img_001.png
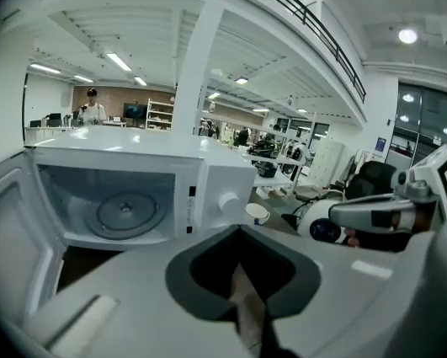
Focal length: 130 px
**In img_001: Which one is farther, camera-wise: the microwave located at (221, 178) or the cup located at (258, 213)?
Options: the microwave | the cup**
the cup

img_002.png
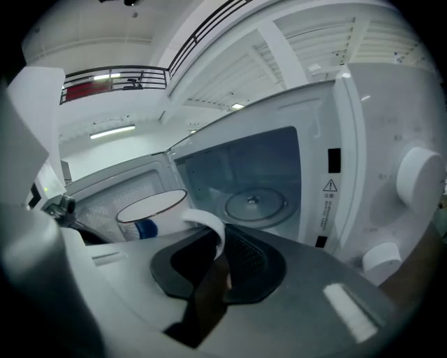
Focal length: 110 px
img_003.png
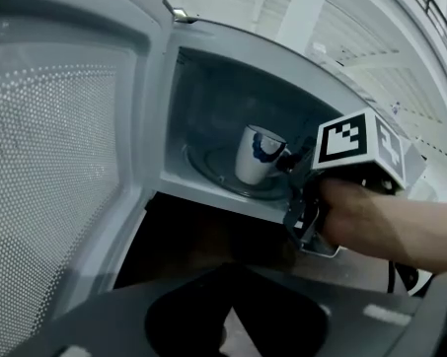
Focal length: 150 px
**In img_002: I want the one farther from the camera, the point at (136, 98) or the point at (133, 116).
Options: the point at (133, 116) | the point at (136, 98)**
the point at (133, 116)

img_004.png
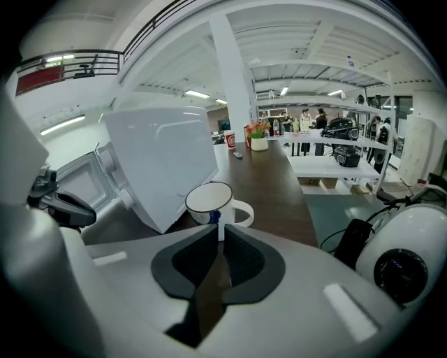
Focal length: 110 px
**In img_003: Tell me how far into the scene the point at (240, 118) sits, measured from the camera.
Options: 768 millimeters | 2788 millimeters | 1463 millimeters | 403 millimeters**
403 millimeters

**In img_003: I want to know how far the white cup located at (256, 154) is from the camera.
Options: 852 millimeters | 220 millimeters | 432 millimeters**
220 millimeters

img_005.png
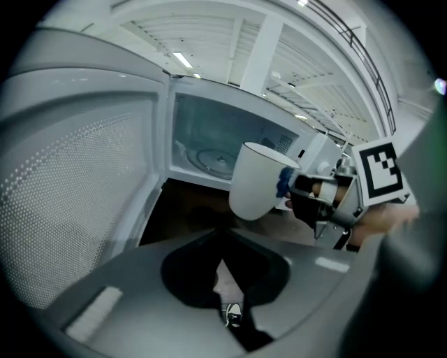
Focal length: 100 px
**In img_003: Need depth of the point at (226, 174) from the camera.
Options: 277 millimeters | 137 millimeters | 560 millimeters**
277 millimeters

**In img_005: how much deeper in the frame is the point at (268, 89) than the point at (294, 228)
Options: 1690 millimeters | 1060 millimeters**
1060 millimeters

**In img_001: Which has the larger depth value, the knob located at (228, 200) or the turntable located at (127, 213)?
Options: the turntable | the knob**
the turntable

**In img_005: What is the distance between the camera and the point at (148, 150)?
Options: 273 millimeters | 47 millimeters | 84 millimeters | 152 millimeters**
152 millimeters

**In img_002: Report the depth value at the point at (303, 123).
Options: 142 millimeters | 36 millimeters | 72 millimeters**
72 millimeters

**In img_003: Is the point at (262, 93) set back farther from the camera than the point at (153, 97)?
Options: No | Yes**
Yes

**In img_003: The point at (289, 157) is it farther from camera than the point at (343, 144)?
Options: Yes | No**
Yes

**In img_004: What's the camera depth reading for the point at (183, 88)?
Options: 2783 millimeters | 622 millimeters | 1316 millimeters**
2783 millimeters

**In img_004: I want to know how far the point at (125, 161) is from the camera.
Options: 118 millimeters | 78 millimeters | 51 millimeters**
118 millimeters

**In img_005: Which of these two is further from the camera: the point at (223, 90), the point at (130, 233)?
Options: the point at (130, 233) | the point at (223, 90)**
the point at (223, 90)

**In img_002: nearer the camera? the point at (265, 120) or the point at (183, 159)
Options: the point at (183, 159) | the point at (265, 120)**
the point at (265, 120)

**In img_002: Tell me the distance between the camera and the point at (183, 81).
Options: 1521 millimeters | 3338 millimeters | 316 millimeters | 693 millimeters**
1521 millimeters

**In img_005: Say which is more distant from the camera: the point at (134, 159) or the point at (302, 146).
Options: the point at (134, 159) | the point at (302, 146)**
the point at (302, 146)

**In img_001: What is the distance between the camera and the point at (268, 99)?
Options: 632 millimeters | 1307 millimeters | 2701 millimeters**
1307 millimeters

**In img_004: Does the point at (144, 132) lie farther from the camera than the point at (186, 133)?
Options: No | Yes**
No

